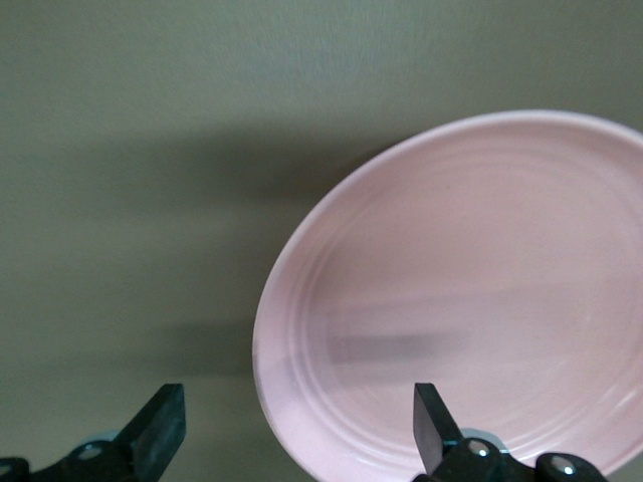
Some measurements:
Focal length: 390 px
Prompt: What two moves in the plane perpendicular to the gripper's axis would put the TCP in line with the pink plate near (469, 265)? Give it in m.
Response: right: 0.075 and up: 0.052

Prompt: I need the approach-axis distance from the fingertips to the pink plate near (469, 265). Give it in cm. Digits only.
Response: 1.4

